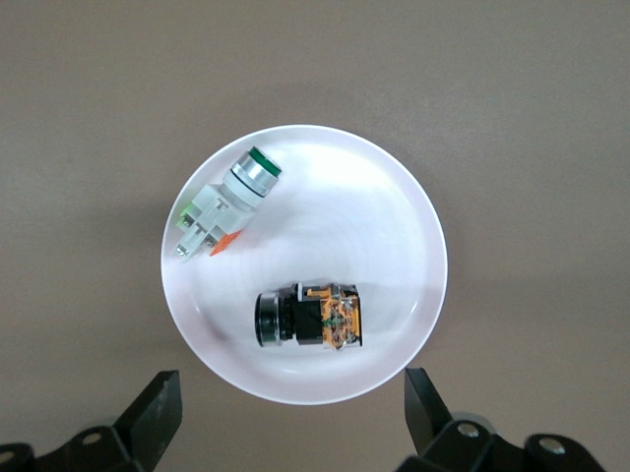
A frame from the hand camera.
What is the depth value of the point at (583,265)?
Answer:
9.9 in
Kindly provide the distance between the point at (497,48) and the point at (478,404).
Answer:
9.5 in
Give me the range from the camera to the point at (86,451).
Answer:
3.8 in
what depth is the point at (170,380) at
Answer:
5.5 in
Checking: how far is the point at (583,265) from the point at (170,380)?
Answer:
10.2 in
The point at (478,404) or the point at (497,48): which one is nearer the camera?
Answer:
the point at (497,48)
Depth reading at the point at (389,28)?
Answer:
9.3 in
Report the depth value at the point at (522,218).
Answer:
9.8 in
